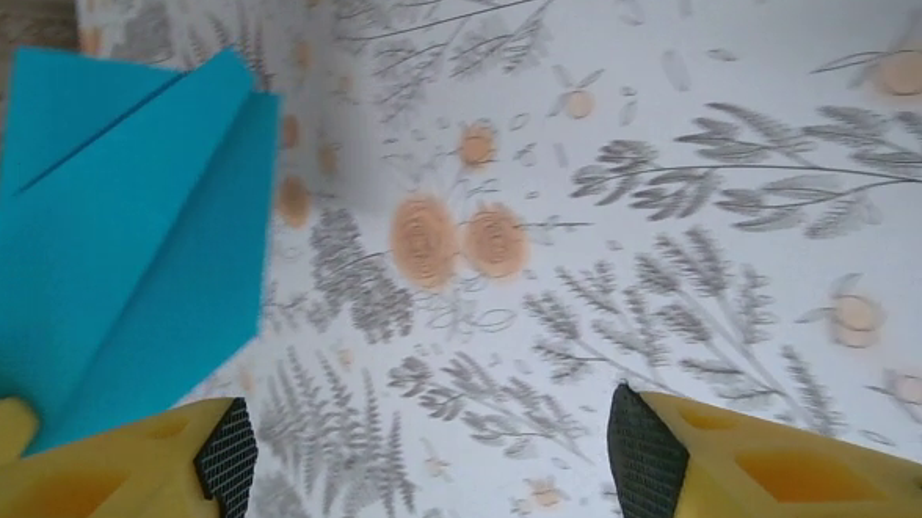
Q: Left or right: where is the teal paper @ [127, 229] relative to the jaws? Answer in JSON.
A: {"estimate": "left"}
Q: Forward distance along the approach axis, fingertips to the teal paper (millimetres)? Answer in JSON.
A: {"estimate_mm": 122}
